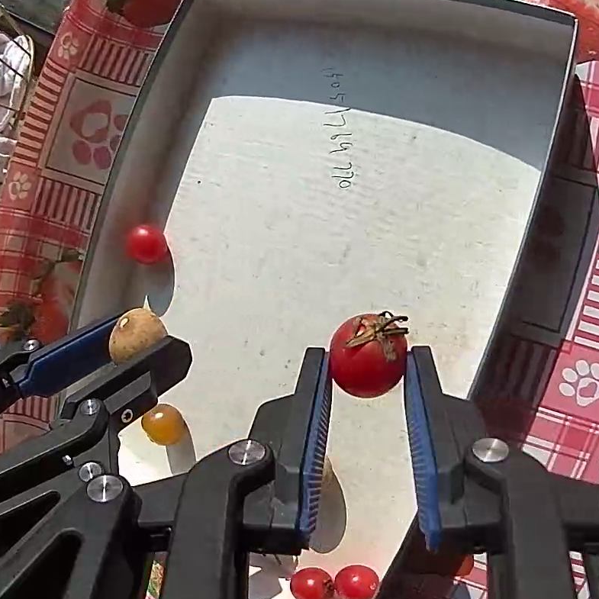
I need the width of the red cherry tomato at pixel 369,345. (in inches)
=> 0.8 inches, roughly.
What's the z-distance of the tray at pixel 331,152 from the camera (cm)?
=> About 21.3 centimetres.
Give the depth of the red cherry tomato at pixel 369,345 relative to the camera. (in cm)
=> I'd say 11.5 centimetres.
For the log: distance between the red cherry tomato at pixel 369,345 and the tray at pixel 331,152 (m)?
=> Around 0.121 metres.
